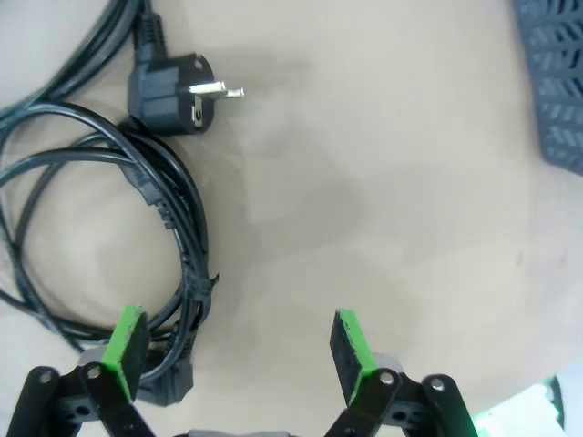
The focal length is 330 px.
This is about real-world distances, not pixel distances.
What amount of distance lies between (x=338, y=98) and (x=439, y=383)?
0.138 metres

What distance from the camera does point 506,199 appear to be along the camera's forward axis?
0.190m

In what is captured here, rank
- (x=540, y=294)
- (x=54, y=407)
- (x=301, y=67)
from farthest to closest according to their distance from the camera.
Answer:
(x=540, y=294) > (x=301, y=67) > (x=54, y=407)

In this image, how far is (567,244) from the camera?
0.211 metres

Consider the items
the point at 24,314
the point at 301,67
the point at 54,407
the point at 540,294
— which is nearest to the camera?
the point at 54,407

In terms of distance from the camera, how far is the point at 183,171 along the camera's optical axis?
0.475 ft

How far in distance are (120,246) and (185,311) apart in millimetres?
54

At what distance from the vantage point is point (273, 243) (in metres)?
0.183

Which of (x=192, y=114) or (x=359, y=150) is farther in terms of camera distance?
(x=359, y=150)

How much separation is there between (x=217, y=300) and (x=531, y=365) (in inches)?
12.40

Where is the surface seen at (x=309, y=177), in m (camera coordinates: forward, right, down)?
(0.173, 0.009, -0.026)

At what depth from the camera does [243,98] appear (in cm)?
15.6

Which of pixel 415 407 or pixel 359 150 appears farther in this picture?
pixel 359 150

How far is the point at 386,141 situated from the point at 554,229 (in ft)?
0.547

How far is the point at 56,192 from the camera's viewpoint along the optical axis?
0.522ft

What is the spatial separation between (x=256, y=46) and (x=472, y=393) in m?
0.330

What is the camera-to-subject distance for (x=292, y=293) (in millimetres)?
195

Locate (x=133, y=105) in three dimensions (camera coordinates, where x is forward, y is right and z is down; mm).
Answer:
(131, -71, -55)

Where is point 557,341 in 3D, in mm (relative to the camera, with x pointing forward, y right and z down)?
(252, 280, 121)

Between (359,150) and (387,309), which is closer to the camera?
(359,150)

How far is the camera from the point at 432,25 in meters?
0.150

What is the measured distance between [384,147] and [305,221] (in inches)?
2.35

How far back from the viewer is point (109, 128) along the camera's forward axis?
12.6 centimetres
